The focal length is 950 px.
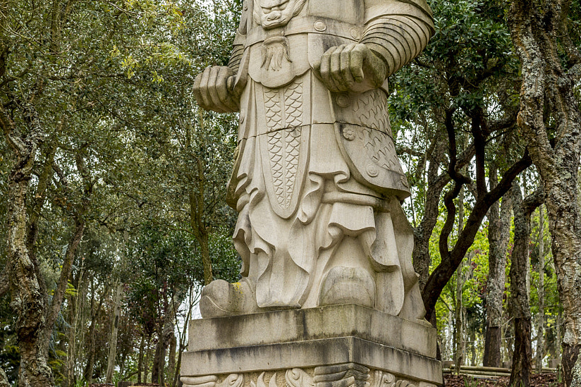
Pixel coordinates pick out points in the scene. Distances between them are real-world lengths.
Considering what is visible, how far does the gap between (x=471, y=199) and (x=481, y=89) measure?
1250cm

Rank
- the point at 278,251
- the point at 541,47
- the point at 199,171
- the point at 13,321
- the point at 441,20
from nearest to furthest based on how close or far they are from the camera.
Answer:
the point at 278,251, the point at 541,47, the point at 441,20, the point at 199,171, the point at 13,321

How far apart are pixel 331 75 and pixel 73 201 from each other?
1282 centimetres

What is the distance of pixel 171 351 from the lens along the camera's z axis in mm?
36445

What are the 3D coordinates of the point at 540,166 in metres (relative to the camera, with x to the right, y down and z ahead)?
(2.41, -0.26, 9.30)

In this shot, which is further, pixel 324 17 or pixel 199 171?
pixel 199 171

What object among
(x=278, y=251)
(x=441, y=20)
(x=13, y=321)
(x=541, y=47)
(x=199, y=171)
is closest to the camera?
(x=278, y=251)

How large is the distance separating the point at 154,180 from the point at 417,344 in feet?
42.9

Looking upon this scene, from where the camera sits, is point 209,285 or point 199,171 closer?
point 209,285

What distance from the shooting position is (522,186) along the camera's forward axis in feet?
85.6

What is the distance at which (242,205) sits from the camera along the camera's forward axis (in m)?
7.42

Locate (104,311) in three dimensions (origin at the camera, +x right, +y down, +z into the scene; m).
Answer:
(-7.52, 4.77, 38.15)

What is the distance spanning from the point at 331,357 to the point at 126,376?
33.4m

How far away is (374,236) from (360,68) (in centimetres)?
123

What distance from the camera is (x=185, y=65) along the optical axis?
50.7 feet

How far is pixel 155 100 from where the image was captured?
51.7ft

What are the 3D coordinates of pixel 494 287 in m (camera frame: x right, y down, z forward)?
(4.45, 2.05, 21.17)

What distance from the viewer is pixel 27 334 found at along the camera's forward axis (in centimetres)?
982

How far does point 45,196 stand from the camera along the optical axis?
18481mm

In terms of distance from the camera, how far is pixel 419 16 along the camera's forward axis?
24.3ft

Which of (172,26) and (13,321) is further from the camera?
(13,321)

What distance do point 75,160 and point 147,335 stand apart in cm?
2049

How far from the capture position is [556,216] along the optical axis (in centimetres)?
920
